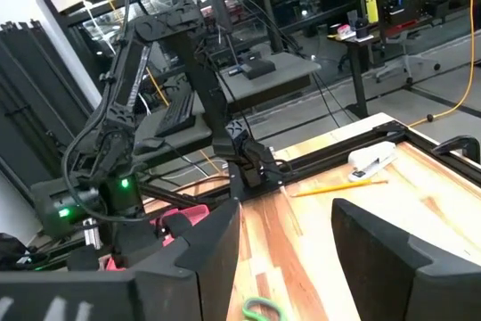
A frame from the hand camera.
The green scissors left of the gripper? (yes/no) yes
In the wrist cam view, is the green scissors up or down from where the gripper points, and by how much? down 29.3 cm
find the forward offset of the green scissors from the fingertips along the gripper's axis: 23.2 cm
